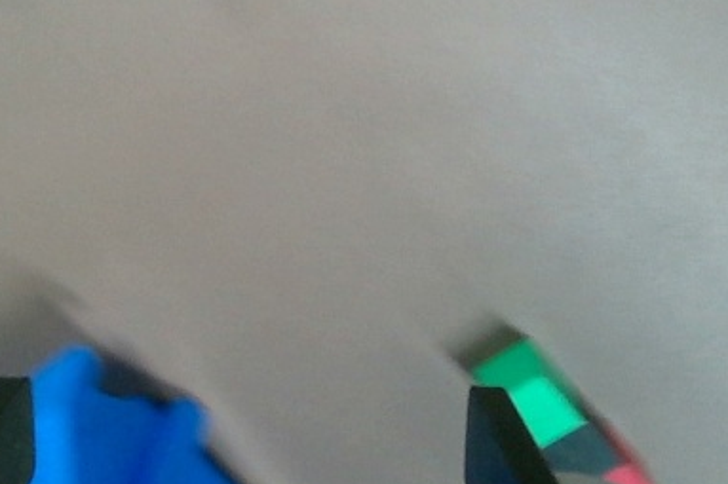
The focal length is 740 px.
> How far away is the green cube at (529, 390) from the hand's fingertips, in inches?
~9.2 inches
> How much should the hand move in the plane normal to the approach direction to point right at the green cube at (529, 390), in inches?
right 4.8 inches, down 2.7 inches
